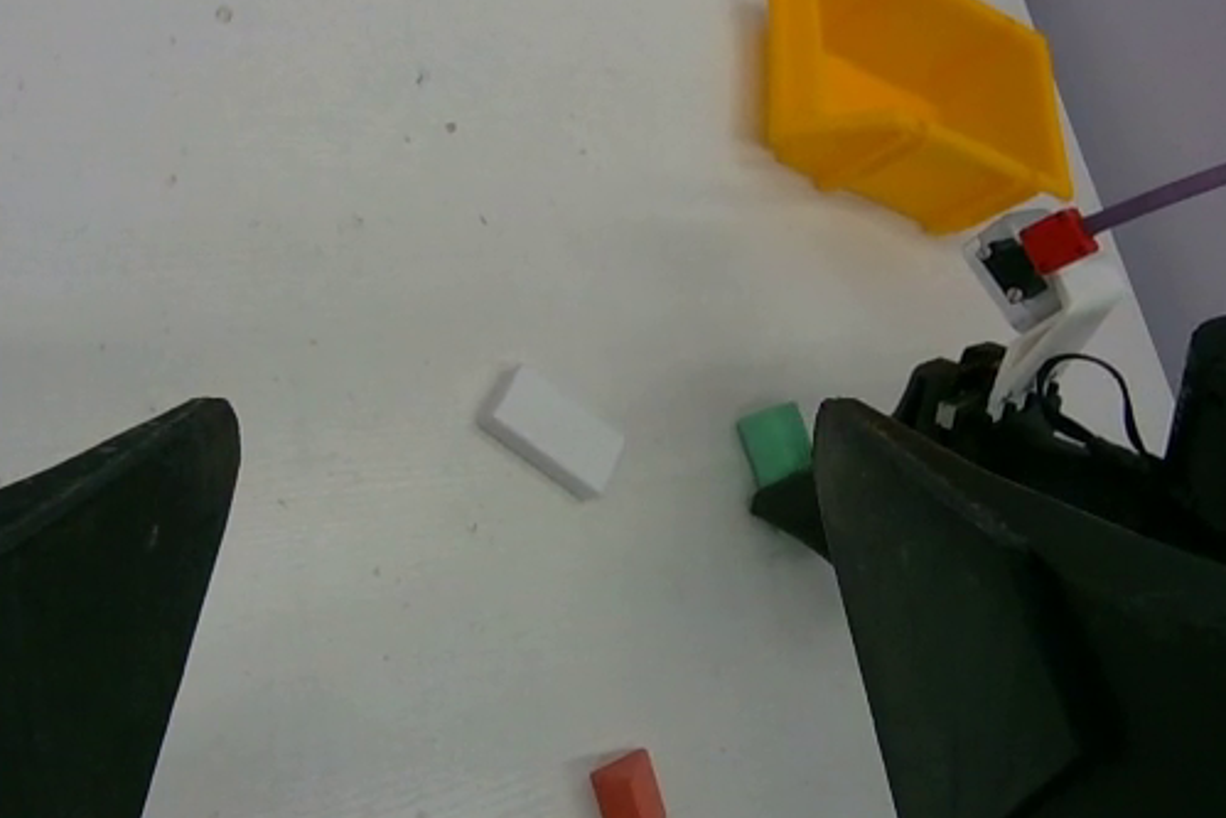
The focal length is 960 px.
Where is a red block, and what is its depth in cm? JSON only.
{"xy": [627, 789], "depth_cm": 35.5}
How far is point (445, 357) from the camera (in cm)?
40.2
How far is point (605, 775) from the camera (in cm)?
36.6
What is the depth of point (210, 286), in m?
0.362
